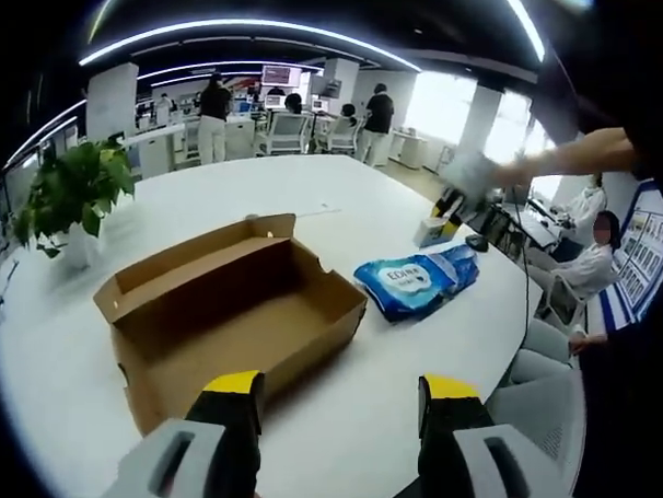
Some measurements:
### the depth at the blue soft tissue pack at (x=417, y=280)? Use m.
Looks like 0.391 metres.

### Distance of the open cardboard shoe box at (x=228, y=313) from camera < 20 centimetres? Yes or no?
no

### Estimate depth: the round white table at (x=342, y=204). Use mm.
Around 687 millimetres.

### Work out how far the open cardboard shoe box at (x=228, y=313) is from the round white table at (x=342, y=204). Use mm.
I get 478 millimetres.

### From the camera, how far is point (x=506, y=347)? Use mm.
I'd estimate 325 millimetres.

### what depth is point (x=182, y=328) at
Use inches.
About 10.2 inches from the camera.

